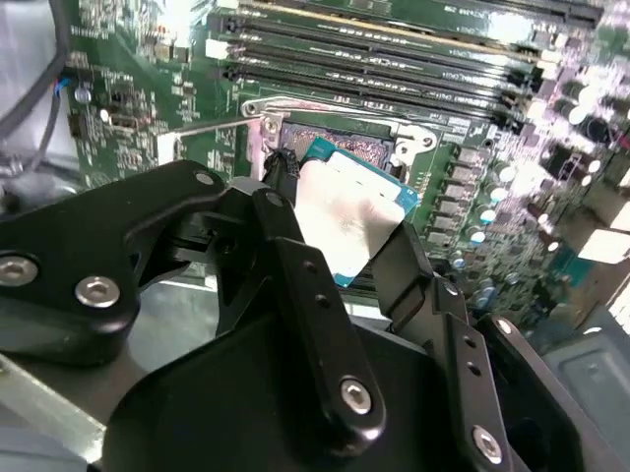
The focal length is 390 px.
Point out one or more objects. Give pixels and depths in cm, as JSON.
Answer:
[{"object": "chip", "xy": [350, 210], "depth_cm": 15.0}]

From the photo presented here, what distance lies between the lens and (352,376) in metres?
0.067

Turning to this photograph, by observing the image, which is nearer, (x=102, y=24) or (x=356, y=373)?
(x=356, y=373)

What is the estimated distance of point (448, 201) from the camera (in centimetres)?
21.9

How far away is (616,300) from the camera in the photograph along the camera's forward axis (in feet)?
0.689

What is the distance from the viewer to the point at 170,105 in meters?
0.203

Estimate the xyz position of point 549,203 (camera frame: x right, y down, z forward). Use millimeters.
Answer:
(134, -17, 220)

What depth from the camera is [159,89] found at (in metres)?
0.199

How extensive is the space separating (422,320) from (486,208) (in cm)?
13.1

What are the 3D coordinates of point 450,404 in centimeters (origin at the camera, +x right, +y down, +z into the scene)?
(2.7, 3.3, 7.5)

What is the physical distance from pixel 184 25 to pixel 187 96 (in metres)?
0.034

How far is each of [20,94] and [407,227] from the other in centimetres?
22.6

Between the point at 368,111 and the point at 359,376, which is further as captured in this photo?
the point at 368,111

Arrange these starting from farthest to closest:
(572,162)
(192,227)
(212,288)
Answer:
1. (212,288)
2. (572,162)
3. (192,227)

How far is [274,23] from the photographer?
0.579ft

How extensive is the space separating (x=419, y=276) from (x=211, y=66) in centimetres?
14.4

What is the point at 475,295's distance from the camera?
0.844 feet

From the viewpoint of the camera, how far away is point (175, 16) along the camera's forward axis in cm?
18.1
